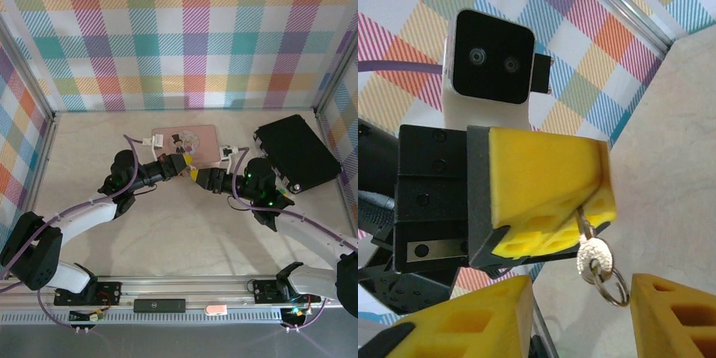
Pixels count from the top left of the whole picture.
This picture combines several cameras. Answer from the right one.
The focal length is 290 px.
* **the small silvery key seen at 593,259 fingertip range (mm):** 12
